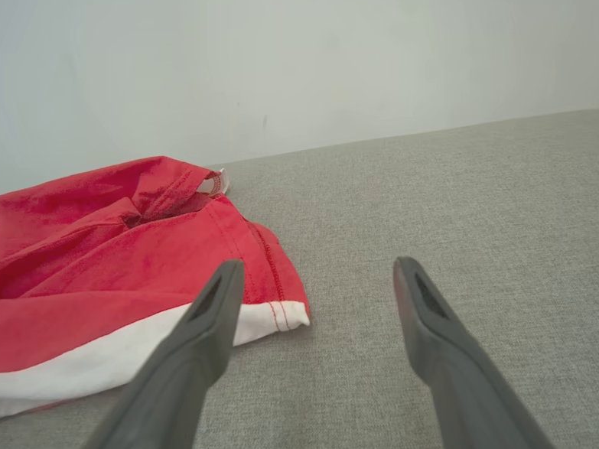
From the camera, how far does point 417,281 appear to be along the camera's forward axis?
9.9 cm

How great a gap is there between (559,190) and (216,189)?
28.3cm

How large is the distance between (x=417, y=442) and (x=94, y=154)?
28.61 inches

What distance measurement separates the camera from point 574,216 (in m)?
0.240

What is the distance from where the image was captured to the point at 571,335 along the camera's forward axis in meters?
0.169

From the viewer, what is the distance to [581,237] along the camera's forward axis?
222mm

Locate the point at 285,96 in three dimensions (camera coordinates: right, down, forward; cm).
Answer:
(-2.0, -20.2, 62.5)

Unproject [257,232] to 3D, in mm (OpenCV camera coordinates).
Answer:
(-29, 6, 274)

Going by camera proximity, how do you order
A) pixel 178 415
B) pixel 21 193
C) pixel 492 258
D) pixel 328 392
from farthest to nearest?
1. pixel 21 193
2. pixel 492 258
3. pixel 328 392
4. pixel 178 415

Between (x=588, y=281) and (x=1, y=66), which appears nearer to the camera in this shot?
(x=588, y=281)

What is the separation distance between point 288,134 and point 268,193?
320 millimetres

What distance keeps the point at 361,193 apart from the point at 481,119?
0.396 metres

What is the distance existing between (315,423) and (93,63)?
0.670 meters

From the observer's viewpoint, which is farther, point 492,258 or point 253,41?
point 253,41

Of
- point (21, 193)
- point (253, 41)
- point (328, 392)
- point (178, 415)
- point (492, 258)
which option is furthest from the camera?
point (253, 41)

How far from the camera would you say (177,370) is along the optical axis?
0.245ft

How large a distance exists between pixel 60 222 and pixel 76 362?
0.173m

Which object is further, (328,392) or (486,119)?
(486,119)

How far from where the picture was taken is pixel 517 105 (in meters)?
0.584

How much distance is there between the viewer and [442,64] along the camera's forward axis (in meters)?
0.574

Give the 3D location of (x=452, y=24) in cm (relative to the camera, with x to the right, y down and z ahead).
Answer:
(22.1, -28.9, 54.9)

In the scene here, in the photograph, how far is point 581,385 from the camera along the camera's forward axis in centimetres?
14.9

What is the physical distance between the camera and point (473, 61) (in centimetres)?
56.6
